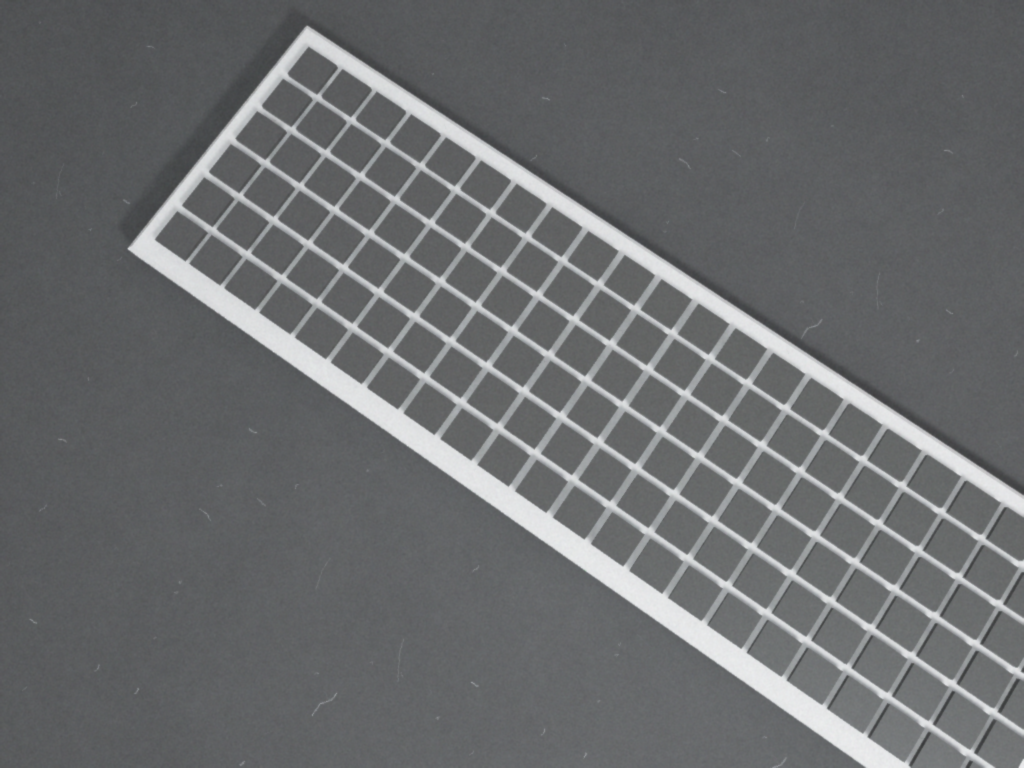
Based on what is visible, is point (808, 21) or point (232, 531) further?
point (808, 21)

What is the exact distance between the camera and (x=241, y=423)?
41.1 cm

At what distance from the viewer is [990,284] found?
424mm

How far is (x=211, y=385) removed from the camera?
1.359ft

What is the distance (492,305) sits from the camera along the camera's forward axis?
15.89 inches

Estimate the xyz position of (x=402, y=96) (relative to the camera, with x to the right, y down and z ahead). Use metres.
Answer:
(-0.049, -0.129, 0.424)

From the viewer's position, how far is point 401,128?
418 mm

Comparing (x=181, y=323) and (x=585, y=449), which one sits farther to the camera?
(x=181, y=323)

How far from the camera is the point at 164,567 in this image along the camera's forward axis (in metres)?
0.40

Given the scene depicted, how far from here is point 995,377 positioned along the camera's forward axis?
0.42 meters

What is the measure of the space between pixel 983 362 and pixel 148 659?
382mm

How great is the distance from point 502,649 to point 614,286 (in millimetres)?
161

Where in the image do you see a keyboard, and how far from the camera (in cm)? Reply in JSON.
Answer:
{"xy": [614, 411], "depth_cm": 39.6}

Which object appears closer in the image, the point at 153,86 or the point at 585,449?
the point at 585,449

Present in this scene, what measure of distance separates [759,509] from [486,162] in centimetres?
19.0

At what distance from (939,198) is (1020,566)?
166 millimetres

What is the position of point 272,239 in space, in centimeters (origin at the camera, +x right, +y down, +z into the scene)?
(-10.4, -6.3, 40.8)

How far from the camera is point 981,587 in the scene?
38.4cm
